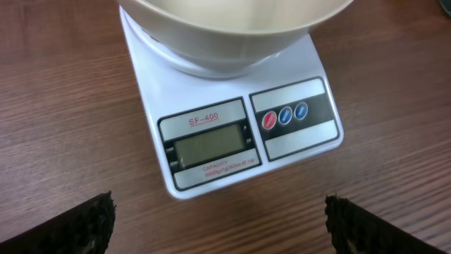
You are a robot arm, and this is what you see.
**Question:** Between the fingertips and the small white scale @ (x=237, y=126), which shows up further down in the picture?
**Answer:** the fingertips

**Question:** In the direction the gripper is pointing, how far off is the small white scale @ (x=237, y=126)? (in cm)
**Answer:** 8.8 centimetres

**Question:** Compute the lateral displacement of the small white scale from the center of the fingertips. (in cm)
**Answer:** 0.9 centimetres right

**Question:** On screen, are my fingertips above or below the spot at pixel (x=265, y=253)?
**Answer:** above

